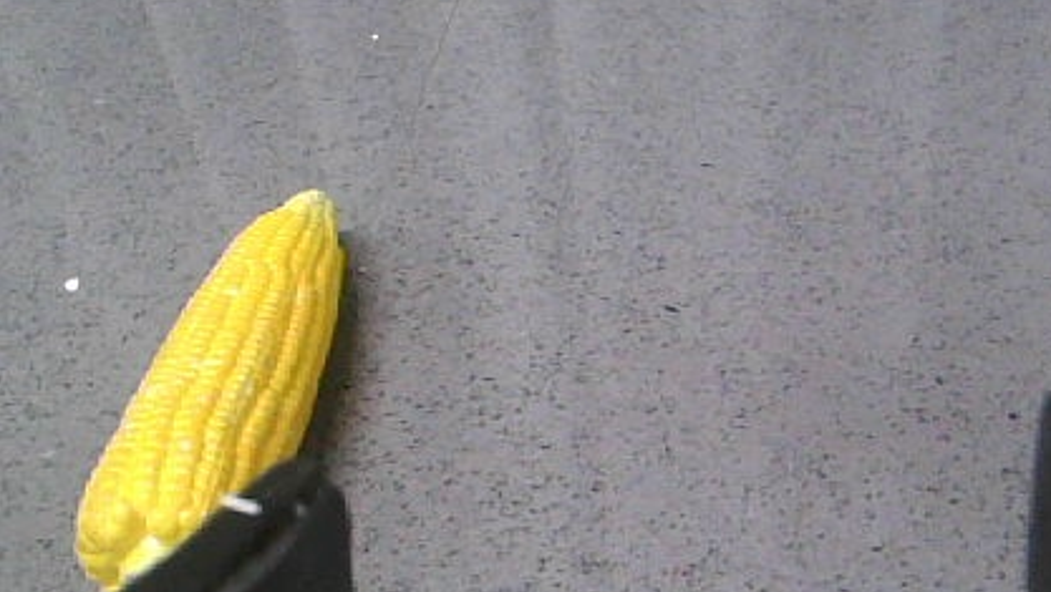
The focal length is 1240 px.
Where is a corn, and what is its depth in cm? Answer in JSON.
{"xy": [218, 411], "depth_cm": 35.4}
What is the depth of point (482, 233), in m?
0.498
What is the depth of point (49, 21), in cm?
66.5
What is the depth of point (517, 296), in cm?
46.4
